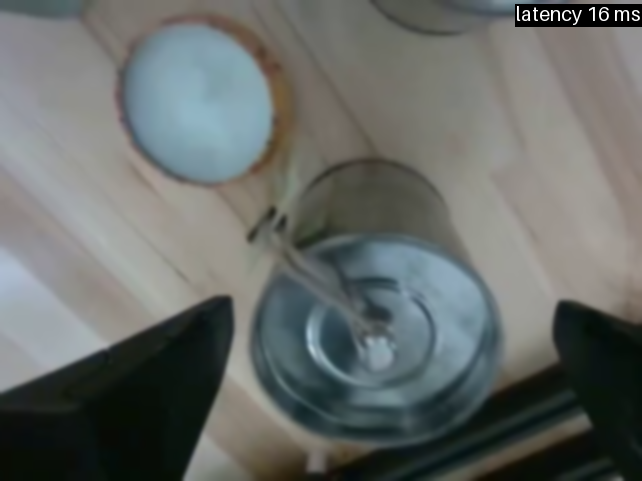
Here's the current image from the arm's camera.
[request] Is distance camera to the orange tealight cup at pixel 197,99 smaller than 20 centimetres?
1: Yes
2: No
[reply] 1: Yes
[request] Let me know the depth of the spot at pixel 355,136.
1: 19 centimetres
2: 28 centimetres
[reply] 1: 19 centimetres
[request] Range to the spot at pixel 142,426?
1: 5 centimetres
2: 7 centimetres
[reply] 2: 7 centimetres
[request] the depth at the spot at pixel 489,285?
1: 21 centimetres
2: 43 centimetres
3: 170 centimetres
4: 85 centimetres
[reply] 1: 21 centimetres
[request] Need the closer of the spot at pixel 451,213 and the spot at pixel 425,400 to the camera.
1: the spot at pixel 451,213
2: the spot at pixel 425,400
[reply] 2: the spot at pixel 425,400
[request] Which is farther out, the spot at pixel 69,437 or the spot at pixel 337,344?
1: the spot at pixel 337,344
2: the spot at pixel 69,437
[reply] 1: the spot at pixel 337,344
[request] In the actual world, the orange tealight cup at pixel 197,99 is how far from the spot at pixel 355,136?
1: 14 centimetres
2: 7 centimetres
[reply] 2: 7 centimetres
